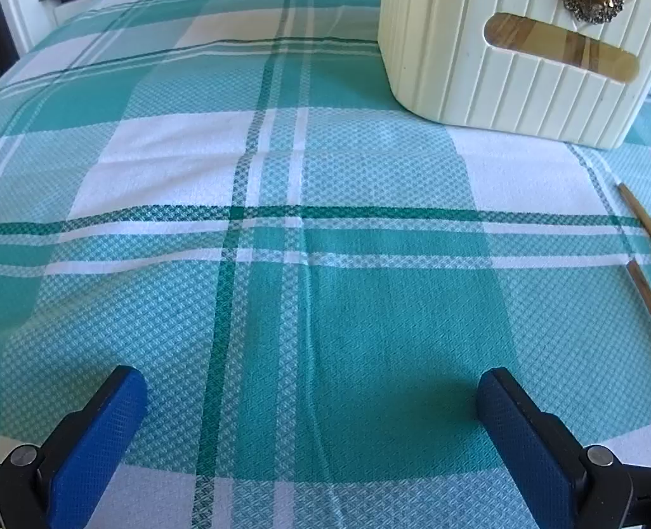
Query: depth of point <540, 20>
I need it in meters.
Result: 0.13 m.
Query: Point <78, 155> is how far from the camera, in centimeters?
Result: 17 cm.
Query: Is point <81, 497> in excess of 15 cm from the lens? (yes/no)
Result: No.
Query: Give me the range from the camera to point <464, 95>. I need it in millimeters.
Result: 172 mm.
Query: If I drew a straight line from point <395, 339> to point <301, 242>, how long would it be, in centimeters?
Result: 5 cm.
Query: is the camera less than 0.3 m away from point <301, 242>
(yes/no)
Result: Yes.
